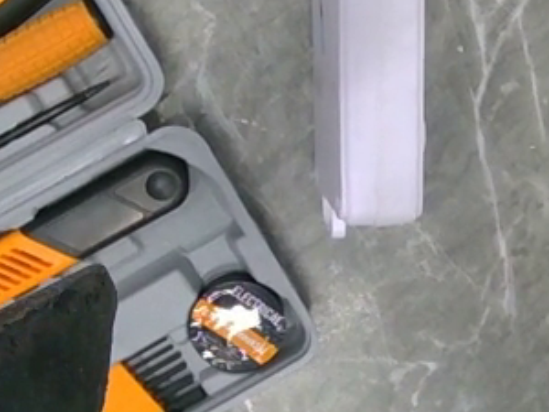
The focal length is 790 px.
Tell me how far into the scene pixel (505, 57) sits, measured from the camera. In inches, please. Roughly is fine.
14 inches
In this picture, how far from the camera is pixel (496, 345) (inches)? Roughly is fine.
15 inches
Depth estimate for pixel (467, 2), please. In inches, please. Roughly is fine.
14 inches
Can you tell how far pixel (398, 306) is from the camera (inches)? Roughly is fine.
15 inches
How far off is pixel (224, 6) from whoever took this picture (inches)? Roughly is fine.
13 inches
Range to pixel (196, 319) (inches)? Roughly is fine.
14 inches
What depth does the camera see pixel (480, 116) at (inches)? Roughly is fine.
14 inches
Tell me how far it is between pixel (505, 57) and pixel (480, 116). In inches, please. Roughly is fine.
1 inch
